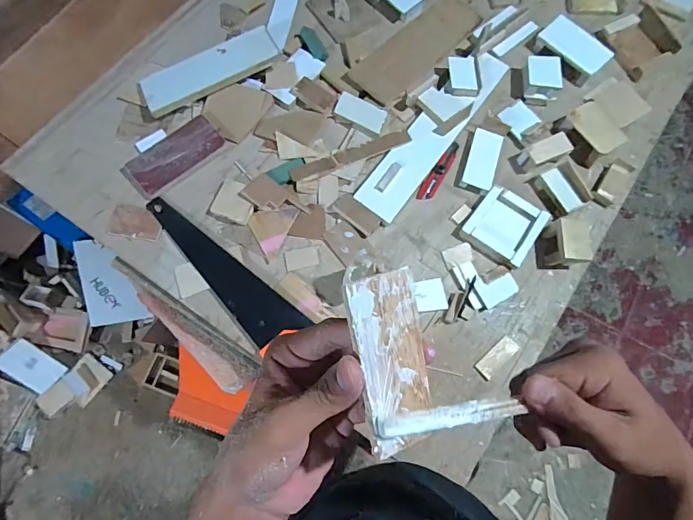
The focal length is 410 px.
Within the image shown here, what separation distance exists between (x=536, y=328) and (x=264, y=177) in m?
0.635

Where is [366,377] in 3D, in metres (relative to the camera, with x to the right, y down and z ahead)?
(0.011, 0.059, 0.202)

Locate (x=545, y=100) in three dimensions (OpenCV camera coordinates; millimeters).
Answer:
(459, -366, 926)

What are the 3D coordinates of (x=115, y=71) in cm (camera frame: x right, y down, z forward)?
(-52.1, -42.8, 98.7)

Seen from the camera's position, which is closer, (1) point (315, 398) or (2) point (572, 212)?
(1) point (315, 398)

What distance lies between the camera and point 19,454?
4.508 feet

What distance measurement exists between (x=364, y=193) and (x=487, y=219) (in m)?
0.262

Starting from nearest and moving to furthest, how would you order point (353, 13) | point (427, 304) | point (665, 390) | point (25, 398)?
1. point (427, 304)
2. point (353, 13)
3. point (665, 390)
4. point (25, 398)

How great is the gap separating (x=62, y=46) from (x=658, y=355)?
2.114m

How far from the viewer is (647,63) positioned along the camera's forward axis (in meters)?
0.938

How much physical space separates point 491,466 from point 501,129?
1092mm

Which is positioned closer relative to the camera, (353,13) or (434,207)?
(434,207)

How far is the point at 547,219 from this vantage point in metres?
0.827

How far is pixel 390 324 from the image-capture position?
20.8 cm

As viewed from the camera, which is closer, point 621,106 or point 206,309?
point 206,309

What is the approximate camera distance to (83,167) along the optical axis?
34.83 inches

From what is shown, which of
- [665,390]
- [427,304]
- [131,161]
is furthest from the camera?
[665,390]

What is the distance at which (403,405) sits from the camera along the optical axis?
21.5cm

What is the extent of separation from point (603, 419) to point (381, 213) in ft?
2.171

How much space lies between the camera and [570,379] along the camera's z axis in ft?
0.795

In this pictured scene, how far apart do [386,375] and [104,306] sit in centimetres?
146.1

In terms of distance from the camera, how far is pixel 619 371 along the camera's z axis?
23.5 cm

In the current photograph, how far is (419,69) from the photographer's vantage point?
0.965 meters
